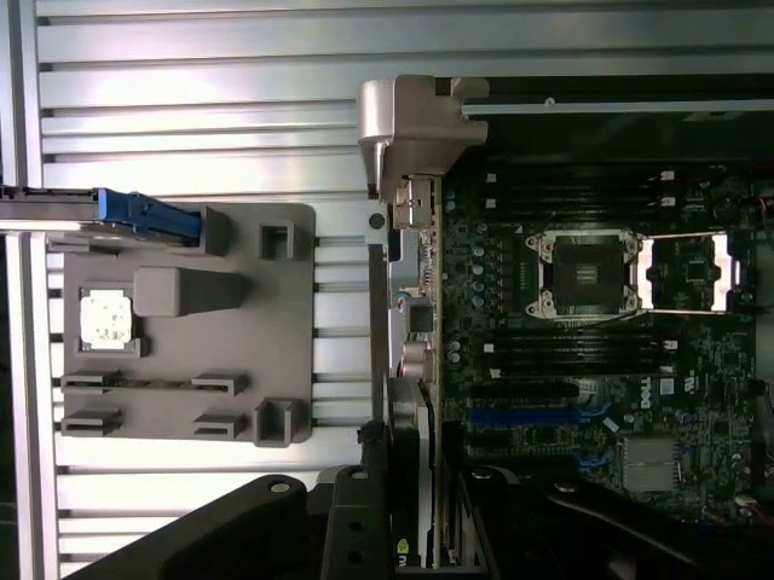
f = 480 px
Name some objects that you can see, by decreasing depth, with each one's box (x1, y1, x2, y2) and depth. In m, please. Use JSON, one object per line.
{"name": "silver CPU chip", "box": [80, 289, 133, 350], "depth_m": 0.398}
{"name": "green computer motherboard", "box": [440, 164, 759, 522], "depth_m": 0.394}

